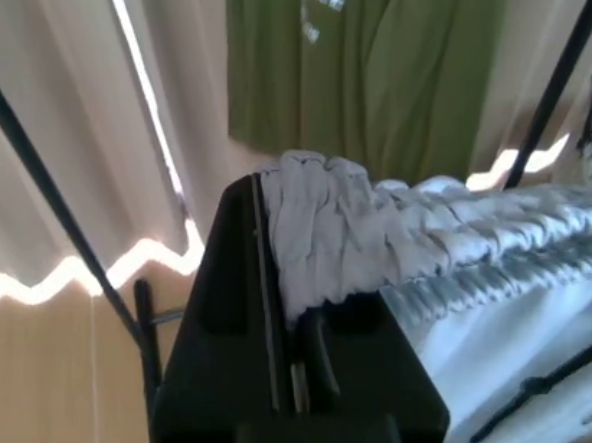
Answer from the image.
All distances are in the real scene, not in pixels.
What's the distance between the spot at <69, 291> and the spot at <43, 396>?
About 24.7 centimetres
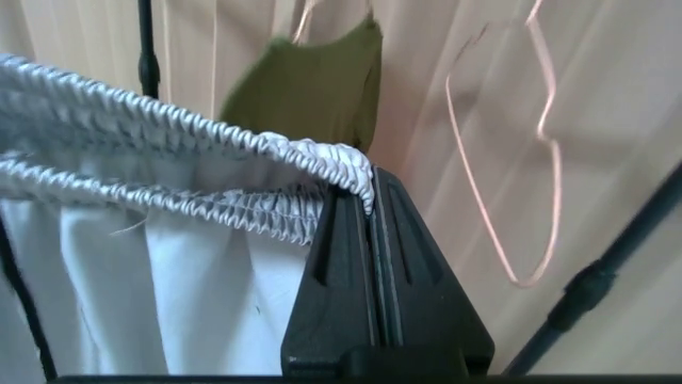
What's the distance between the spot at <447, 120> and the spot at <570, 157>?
About 20.2 centimetres
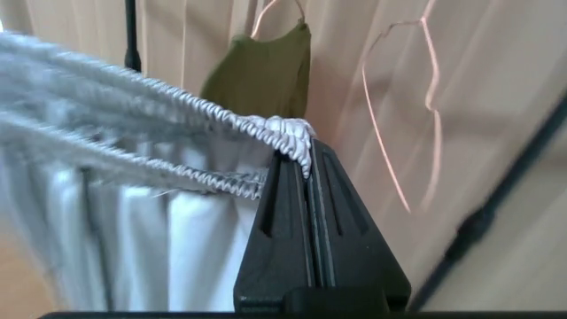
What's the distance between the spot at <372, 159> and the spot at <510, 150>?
About 27.0 centimetres
